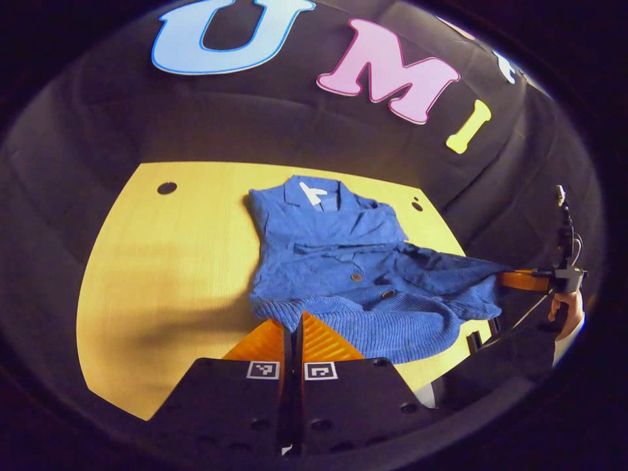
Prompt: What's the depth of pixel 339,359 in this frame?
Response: 0.085 metres

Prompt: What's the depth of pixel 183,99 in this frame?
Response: 0.300 metres

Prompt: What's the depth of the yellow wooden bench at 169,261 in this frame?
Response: 0.346 metres

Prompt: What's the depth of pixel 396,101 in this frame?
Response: 0.413 metres

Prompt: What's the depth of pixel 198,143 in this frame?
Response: 0.444 metres

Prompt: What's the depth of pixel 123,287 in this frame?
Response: 0.270 metres

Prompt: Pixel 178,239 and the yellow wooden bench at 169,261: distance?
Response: 0.067 metres

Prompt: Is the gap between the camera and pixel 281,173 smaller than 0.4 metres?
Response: No

